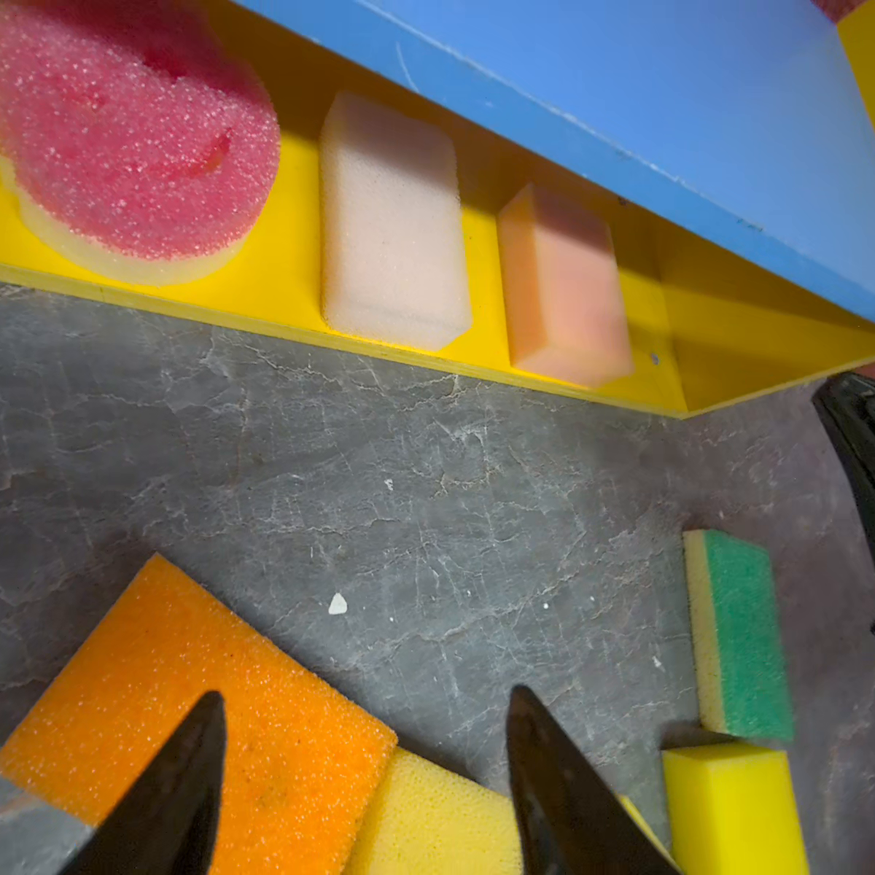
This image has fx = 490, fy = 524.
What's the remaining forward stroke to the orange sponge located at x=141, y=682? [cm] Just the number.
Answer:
5.1
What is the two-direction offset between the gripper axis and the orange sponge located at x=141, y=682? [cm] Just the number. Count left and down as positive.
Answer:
(7.3, 5.4)
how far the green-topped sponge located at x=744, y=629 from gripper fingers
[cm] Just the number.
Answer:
34.5
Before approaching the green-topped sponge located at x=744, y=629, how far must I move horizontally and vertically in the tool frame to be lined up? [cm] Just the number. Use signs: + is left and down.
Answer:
(-25.1, 16.4)
